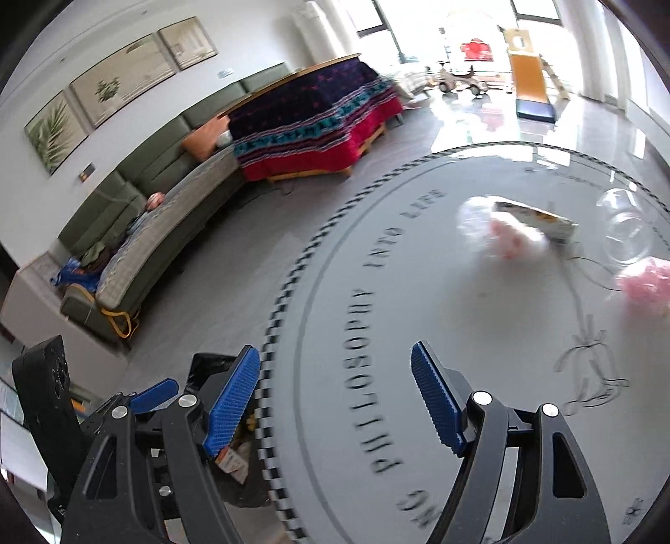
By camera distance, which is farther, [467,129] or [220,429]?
[467,129]

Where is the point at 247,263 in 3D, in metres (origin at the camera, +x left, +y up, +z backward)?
(0.446, 0.095, -1.245)

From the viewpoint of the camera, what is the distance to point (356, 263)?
0.34m

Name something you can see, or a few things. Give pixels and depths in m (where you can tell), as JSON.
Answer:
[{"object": "flat box", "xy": [540, 218], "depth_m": 0.237}, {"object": "clear cup", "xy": [626, 226]}]

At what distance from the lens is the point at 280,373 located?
0.27m

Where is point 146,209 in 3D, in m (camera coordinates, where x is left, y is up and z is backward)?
(1.436, 0.555, -1.500)

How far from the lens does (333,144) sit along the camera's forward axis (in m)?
1.20

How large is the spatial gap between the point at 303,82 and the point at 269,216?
0.81m

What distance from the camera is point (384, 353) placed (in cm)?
24.8

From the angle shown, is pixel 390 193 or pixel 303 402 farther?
pixel 390 193

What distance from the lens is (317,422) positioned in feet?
0.73

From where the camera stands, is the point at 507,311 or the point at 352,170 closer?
the point at 507,311

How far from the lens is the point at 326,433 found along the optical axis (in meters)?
0.21

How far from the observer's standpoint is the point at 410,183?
0.42 m

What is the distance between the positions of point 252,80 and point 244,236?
83.09 inches

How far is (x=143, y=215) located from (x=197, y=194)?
47.3cm

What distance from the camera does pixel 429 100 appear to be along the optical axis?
6.741 feet

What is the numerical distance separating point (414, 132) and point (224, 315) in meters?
1.70
